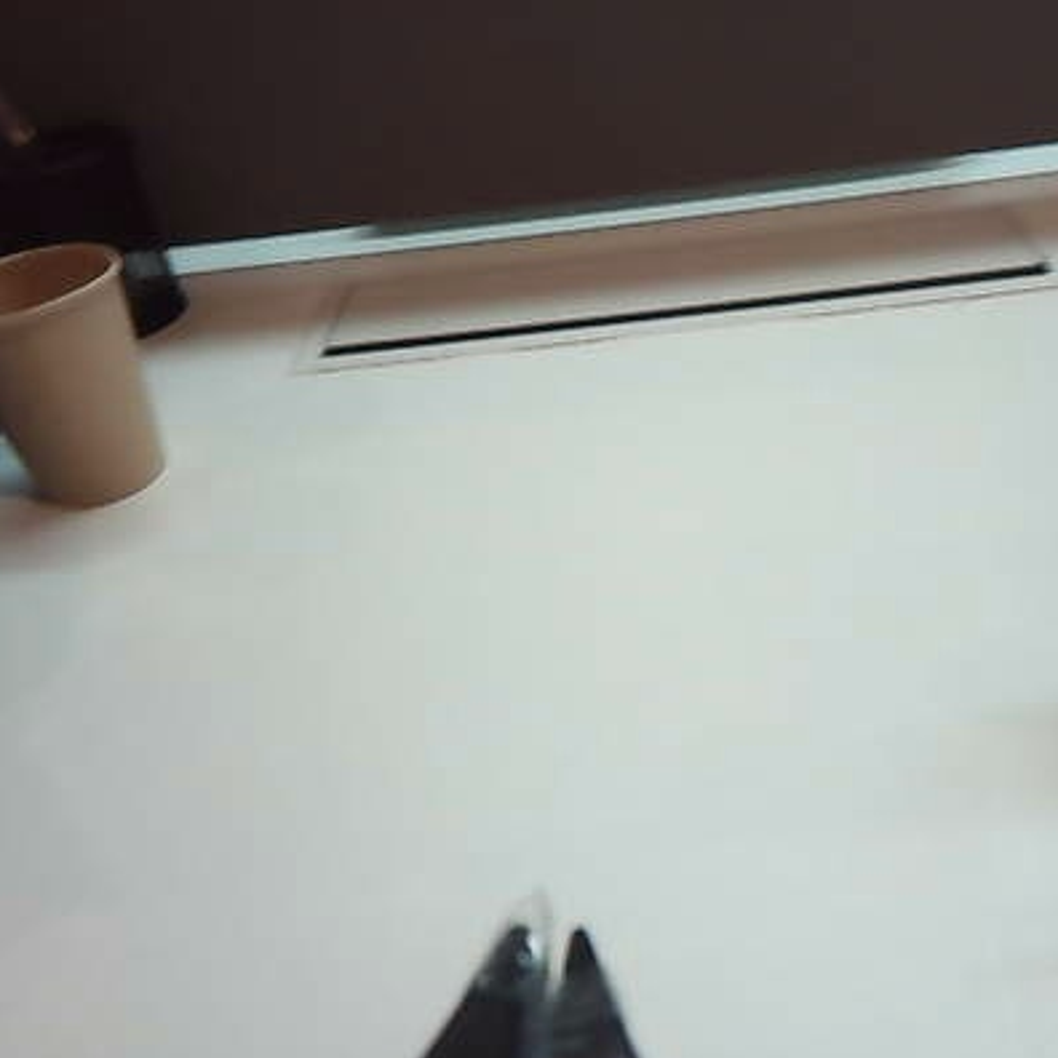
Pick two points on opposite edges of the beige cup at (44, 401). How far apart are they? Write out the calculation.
Real span ≈ 10.4 cm
Endpoints: (13, 257), (67, 502)
Span in pixels = √((67 - 13)² + (502 - 257)²) = 251 px
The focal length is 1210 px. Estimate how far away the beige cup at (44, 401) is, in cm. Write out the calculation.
Depth = focal length × real span / span in pixels = 1210 × 10.4 / 251 = 50.1 cm
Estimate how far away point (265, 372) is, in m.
0.613
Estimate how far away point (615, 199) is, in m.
0.707
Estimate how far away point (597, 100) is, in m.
0.671
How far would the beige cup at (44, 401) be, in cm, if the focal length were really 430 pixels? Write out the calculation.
Depth = focal length × real span / span in pixels = 430 × 10.4 / 251 = 17.8 cm
